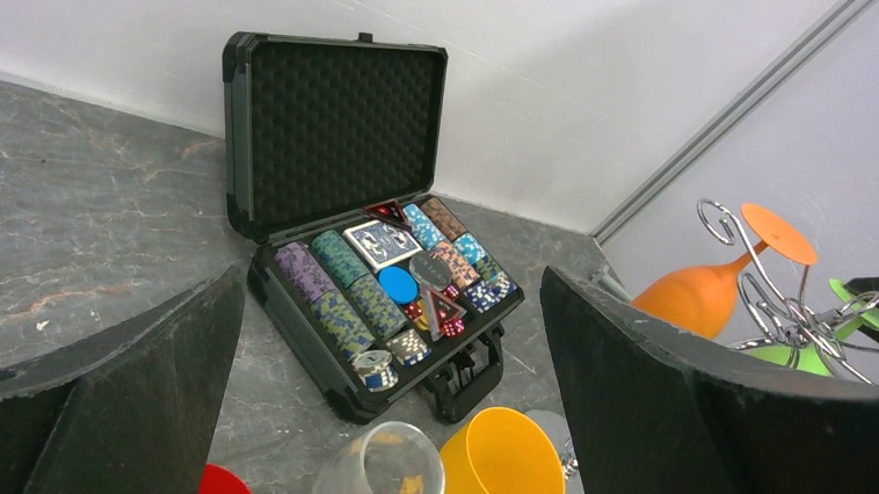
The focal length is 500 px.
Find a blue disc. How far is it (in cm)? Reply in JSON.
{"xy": [396, 280], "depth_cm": 58.6}
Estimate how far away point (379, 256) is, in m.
0.599
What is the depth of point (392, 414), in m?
0.528
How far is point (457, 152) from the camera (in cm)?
85.6
